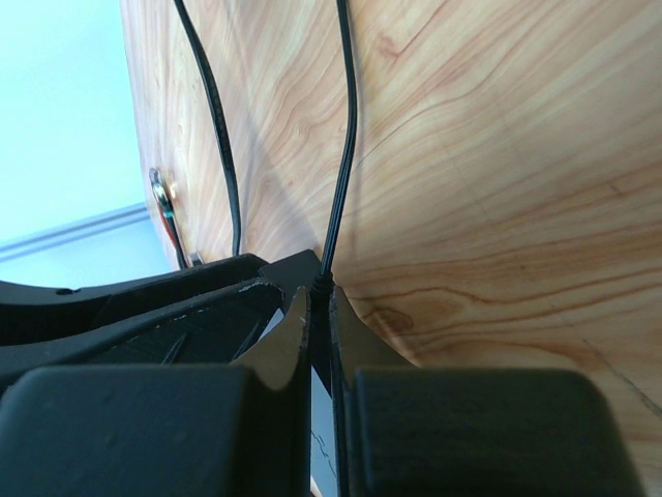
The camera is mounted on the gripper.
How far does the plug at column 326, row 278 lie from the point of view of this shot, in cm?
13.7 cm.
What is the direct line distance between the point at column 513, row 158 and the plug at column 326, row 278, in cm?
7.6 cm.
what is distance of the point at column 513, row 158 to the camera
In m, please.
0.076 m.
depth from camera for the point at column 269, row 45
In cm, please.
14.4 cm.
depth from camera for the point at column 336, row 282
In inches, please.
6.4 in.
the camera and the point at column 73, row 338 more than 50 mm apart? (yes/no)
Yes.
